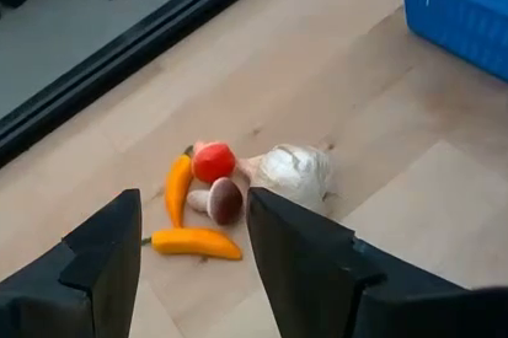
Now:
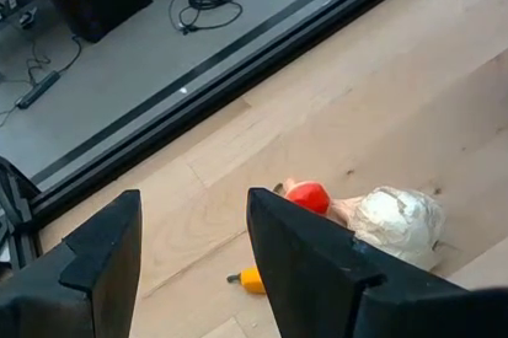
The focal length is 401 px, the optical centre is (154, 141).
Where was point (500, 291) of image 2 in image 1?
on the gripper
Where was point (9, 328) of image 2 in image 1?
on the gripper
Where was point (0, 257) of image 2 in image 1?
out of view
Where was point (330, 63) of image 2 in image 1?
[240, 25]
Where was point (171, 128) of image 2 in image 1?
[83, 94]
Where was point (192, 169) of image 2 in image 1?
[106, 135]
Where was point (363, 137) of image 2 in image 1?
[268, 97]
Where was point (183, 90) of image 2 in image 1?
hidden
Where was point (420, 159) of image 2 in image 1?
[317, 116]
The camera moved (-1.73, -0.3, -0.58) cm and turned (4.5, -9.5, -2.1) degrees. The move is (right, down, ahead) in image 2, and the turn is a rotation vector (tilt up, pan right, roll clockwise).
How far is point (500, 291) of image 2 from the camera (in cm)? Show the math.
Same point in image 1: it moves with the camera, so can't triangulate
Depth: about 3.7 cm
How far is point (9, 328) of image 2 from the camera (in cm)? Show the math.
Same point in image 1: it moves with the camera, so can't triangulate
Depth: about 3.6 cm
